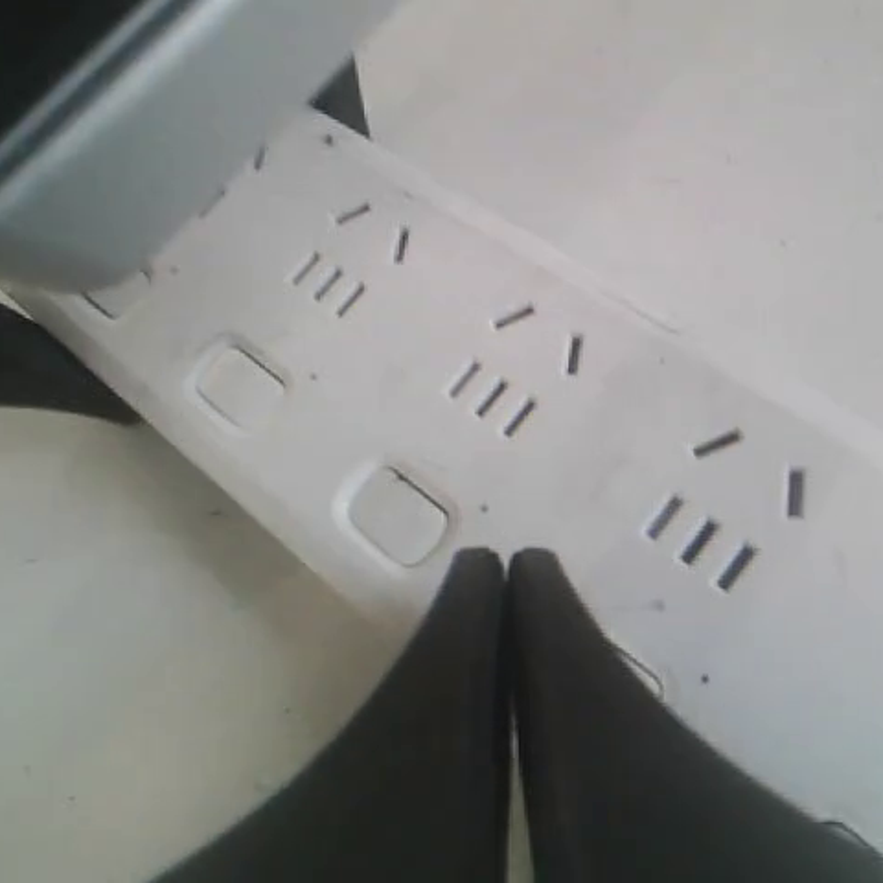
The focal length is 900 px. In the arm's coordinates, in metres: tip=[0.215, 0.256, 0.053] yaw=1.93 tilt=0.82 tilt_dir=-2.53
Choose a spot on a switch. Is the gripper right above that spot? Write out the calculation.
Switch: pixel (398, 510)
Where the gripper would land: (542, 684)
Gap right in the picture ≈ -0.017 m
Gap up in the picture ≈ 0.021 m
Picture right, in the arm's axes = (cos(yaw), sin(yaw)) = (cos(1.93), sin(1.93)) = (-0.352, 0.936)
Picture up, in the arm's axes = (-sin(yaw), cos(yaw)) = (-0.936, -0.352)
Move = gap right × picture right + gap up × picture up = -0.017 × (-0.352, 0.936) + 0.021 × (-0.936, -0.352) = (-0.014, -0.023) m
New position = tip + move = (0.215, 0.256) + (-0.014, -0.023) = (0.201, 0.233) m
Length of the move = √((-0.014)² + (-0.023)²) = 0.027 m
Lined up (within 0.02 m)? 0.027 ≥ 0.02, so no
